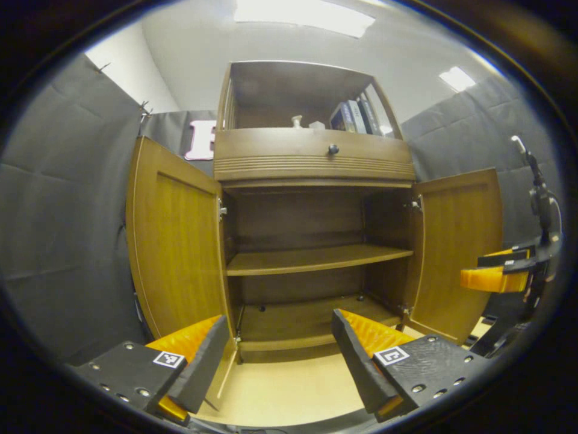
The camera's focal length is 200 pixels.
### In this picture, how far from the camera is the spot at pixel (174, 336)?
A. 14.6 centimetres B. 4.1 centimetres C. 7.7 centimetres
C. 7.7 centimetres

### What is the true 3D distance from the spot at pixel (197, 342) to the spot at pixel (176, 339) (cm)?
1.3 centimetres

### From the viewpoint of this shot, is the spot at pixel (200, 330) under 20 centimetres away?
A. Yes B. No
A. Yes

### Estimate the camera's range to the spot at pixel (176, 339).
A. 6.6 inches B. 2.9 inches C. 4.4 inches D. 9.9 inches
B. 2.9 inches

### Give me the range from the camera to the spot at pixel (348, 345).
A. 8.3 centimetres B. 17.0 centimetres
A. 8.3 centimetres

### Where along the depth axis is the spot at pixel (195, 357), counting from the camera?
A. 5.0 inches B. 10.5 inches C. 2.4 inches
C. 2.4 inches

